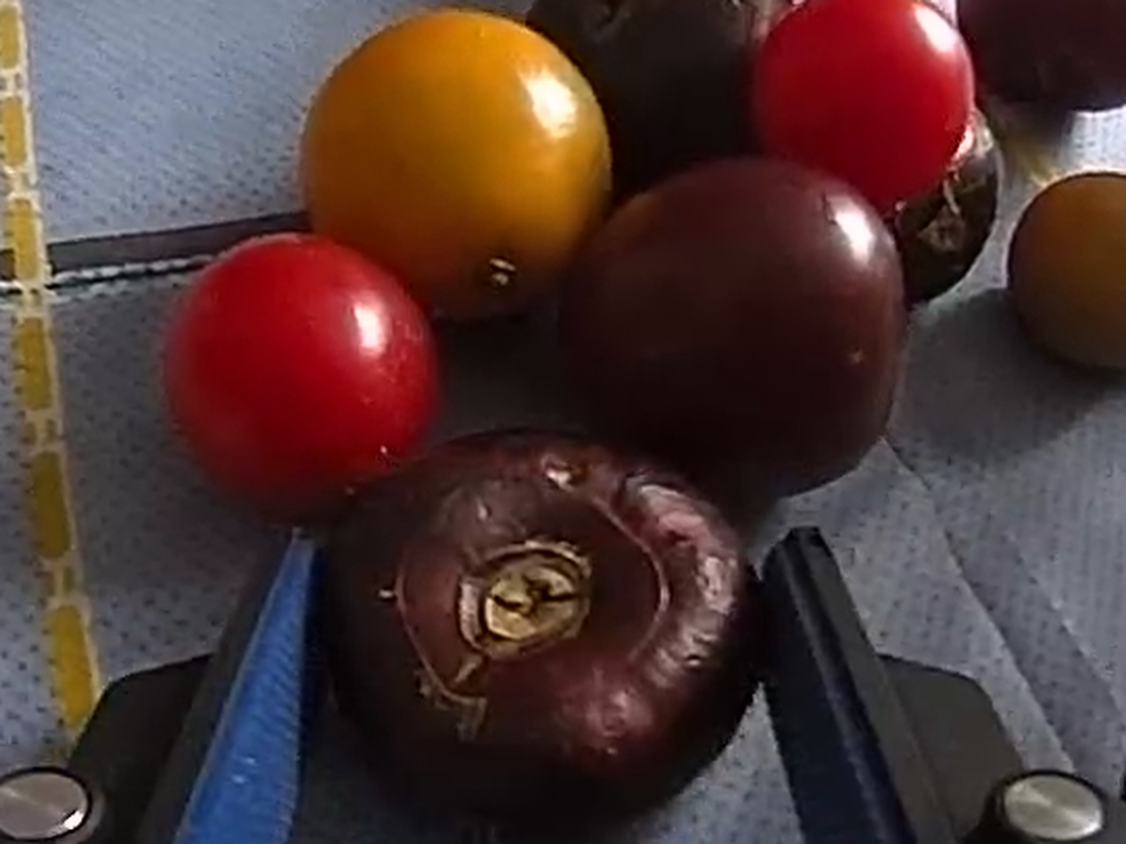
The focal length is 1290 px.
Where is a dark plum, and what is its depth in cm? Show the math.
Location: (732, 328)
Opposite edges: (591, 237), (893, 404)
Size in pixels = √((893 - 591)² + (404 - 237)²) = 345 px
Real size ≈ 3.8 cm
Depth = focal length × real size / size in pixels = 1290 × 3.8 / 345 = 14.2 cm
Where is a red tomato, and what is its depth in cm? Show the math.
Location: (301, 369)
Opposite edges: (188, 455), (402, 289)
Size in pixels = √((402 - 188)² + (455 - 289)²) = 271 px
Real size ≈ 2.9 cm
Depth = focal length × real size / size in pixels = 1290 × 2.9 / 271 = 13.8 cm
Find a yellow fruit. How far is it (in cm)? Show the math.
Location: (457, 155)
Opposite edges: (334, 68), (582, 241)
Size in pixels = √((582 - 334)² + (241 - 68)²) = 302 px
Real size ≈ 3.6 cm
Depth = focal length × real size / size in pixels = 1290 × 3.6 / 302 = 15.4 cm
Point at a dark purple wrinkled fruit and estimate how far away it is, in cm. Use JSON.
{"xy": [541, 630], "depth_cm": 11.1}
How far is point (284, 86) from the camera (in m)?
0.19
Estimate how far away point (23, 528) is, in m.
0.14
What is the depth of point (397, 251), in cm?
14.5
